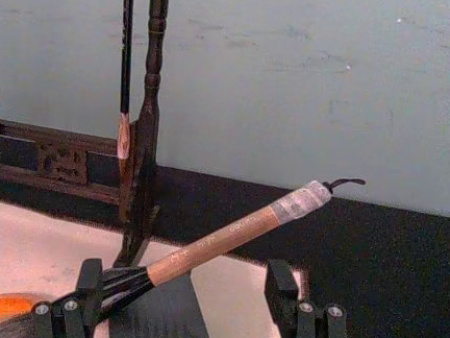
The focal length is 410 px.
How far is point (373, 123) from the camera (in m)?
0.452
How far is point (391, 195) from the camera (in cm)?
47.9
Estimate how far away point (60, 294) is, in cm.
32.3
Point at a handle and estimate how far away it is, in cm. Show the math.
Location: (308, 198)
Endpoints: (150, 279), (327, 188)
Apparent span = sqrt((327 - 150)**2 + (279 - 188)**2) = 199 px
Physical span ~ 11.5 cm
Depth = focal length * physical span / apparent span = 410 * 11.5 / 199 = 23.7 cm
